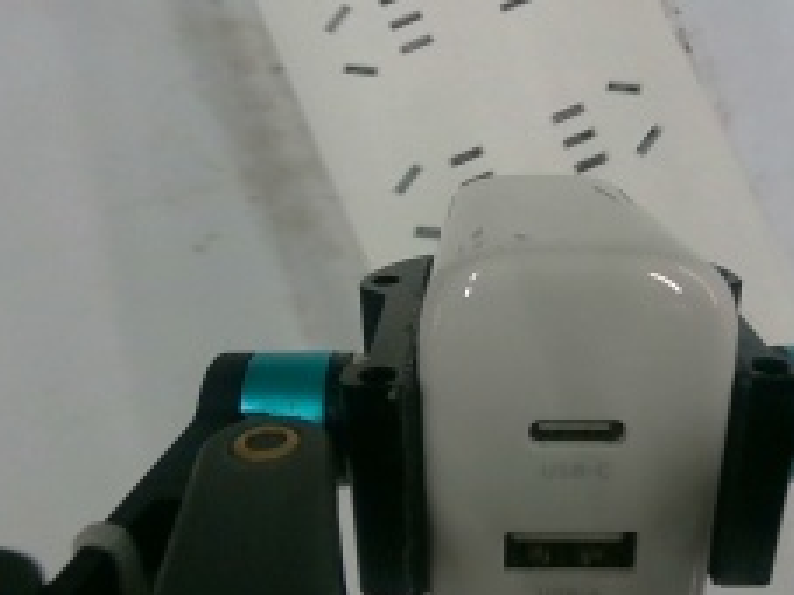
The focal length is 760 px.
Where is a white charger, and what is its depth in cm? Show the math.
Pixel: (578, 313)
Opposite edges: (424, 437), (722, 437)
Apparent span = 722 - 424 = 298 px
Actual span: about 3.3 cm
Distance = focal length * actual span / apparent span = 760 * 3.3 / 298 = 8.4 cm
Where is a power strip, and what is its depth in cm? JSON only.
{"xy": [484, 57], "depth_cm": 17.5}
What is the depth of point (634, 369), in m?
0.080
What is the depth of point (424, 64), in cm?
17.5
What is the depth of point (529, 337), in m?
0.079
